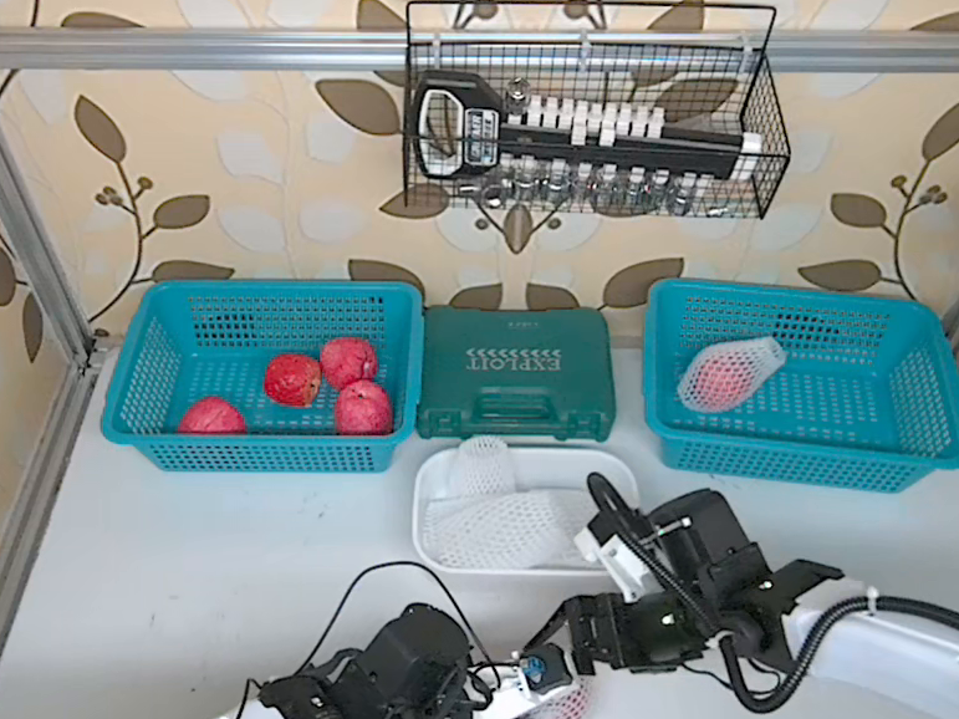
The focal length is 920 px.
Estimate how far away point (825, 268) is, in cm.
116.7
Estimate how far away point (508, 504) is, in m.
0.929
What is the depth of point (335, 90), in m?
0.986
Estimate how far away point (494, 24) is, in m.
0.933
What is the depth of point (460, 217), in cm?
111.7
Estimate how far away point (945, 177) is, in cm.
106.4
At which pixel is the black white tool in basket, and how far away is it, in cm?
(535, 146), 85.9 cm
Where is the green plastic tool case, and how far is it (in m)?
(485, 372), 1.140 m
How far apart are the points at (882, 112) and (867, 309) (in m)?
0.258
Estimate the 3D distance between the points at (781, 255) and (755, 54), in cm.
30.8
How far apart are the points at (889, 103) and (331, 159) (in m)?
0.619
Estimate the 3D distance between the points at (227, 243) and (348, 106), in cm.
25.2
